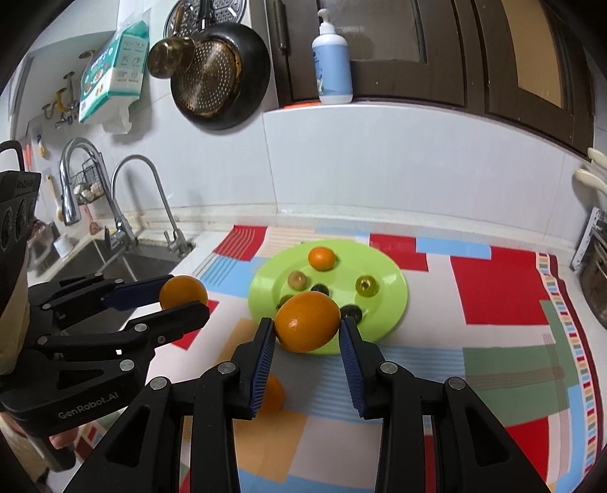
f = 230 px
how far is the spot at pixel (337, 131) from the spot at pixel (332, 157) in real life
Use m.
~0.047 m
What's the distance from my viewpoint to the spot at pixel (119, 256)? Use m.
~0.549 m
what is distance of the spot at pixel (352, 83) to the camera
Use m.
~0.330 m
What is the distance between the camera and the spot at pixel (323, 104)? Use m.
~0.327 m
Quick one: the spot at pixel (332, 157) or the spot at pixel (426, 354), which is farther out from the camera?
the spot at pixel (332, 157)
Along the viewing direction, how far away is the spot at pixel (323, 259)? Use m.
~0.346 m
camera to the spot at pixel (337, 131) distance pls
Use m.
~0.338 m
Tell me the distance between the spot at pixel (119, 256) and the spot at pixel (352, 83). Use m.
~0.761 m
